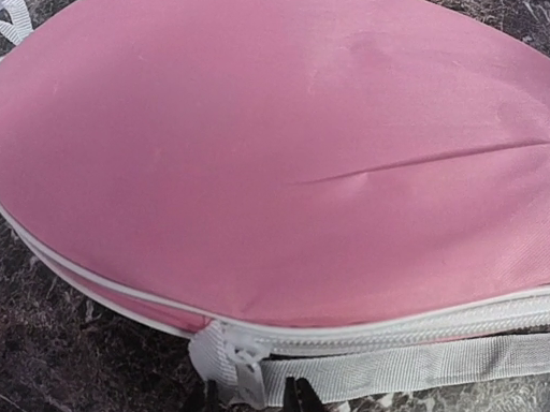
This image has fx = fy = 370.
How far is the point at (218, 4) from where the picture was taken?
19.2 cm
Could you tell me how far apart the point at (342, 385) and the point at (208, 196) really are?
9.0 cm
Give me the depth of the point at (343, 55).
17.6 cm
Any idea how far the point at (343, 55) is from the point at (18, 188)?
17.3 cm
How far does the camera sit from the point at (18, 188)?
14.3 cm
